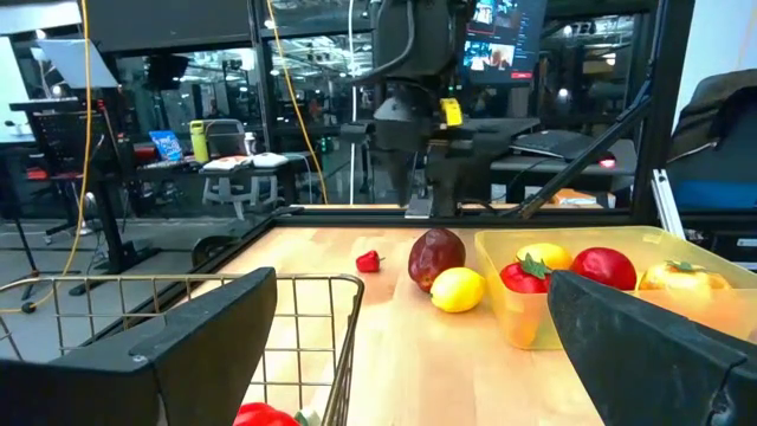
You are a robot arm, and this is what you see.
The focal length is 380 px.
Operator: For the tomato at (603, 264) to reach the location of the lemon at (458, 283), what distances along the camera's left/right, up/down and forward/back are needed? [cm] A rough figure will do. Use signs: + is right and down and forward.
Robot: -15, +3, +3
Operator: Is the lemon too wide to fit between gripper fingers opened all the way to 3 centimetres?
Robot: Yep
